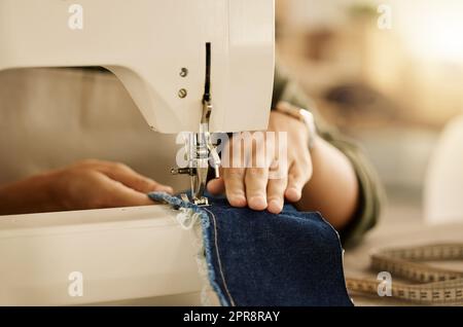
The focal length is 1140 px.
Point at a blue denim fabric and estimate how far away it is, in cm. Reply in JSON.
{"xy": [269, 256], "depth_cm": 101.6}
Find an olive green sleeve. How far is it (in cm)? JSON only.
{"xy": [350, 151], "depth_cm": 138.3}
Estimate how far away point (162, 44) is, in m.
1.031
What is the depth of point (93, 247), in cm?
99.7
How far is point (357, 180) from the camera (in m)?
1.358
